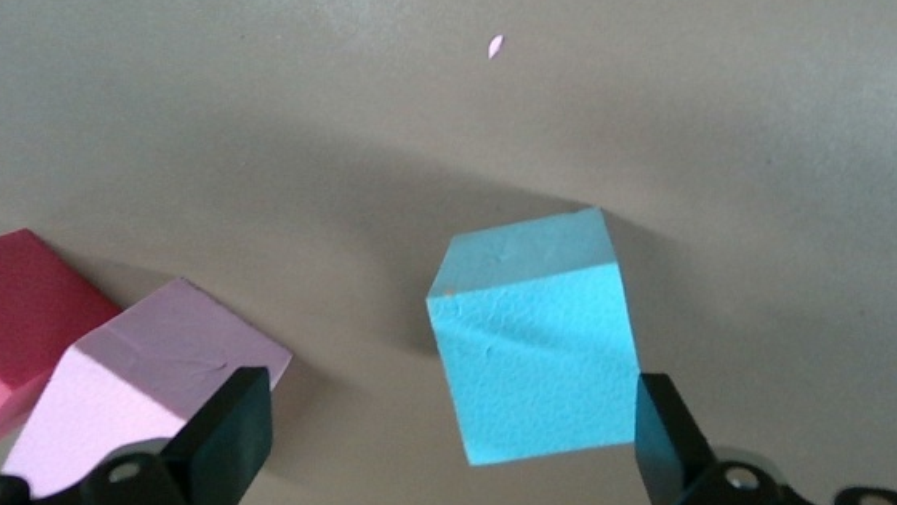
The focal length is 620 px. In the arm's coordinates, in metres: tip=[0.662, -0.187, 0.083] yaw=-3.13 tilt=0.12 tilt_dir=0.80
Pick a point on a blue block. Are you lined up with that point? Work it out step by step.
Blue block: pixel (526, 298)
Going straight down, the gripper lands at: (467, 357)
Error right in the picture ≈ 0.018 m
Error up in the picture ≈ 0.020 m
Picture right, in the arm's axes = (cos(yaw), sin(yaw)) = (cos(-3.13), sin(-3.13)) = (-1.000, -0.012)
Picture up, in the arm's axes = (-sin(yaw), cos(yaw)) = (0.012, -1.000)
Move = error right × picture right + error up × picture up = 0.018 × (-1.000, -0.012) + 0.020 × (0.012, -1.000) = (-0.018, -0.020) m
Goal = tip + move = (0.662, -0.187) + (-0.018, -0.020) = (0.644, -0.207) m
Distance to move = √((-0.018)² + (-0.020)²) = 0.027 m
Lined up (within 0.02 m)? 0.027 ≥ 0.02, so no
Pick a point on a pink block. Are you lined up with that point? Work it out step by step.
Pink block: pixel (130, 382)
Going straight down, the gripper lands at: (467, 357)
Error right in the picture ≈ -0.114 m
Error up in the picture ≈ -0.014 m
Picture right, in the arm's axes = (cos(yaw), sin(yaw)) = (cos(-3.13), sin(-3.13)) = (-1.000, -0.012)
Picture up, in the arm's axes = (-sin(yaw), cos(yaw)) = (0.012, -1.000)
Move = error right × picture right + error up × picture up = -0.114 × (-1.000, -0.012) + (-0.014) × (0.012, -1.000) = (0.114, 0.015) m
Goal = tip + move = (0.662, -0.187) + (0.114, 0.015) = (0.776, -0.172) m
Distance to move = √(0.114² + 0.015²) = 0.115 m
Lined up (within 0.02 m)? 0.115 ≥ 0.02, so no
